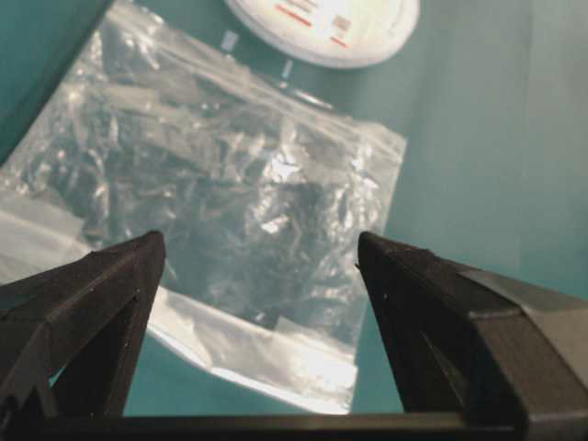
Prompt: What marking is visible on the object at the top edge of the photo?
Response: Orange-red printed markings

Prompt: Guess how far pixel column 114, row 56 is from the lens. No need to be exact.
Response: 39 centimetres

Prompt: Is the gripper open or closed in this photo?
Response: The gripper is open.

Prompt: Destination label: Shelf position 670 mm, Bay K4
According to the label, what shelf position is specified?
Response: 670 mm

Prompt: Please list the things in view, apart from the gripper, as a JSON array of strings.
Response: ["clear plastic bag", "round white object", "teal surface"]

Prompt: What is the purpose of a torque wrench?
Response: A torque wrench is used to tighten a fastener to a specified torque.

